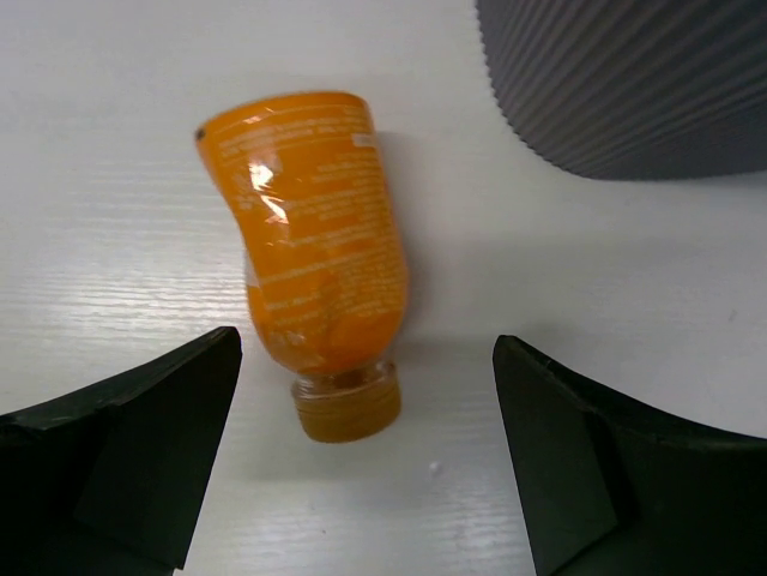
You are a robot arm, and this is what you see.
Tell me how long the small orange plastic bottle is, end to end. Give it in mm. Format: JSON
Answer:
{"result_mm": 115}
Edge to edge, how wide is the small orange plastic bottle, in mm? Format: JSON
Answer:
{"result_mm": 55}
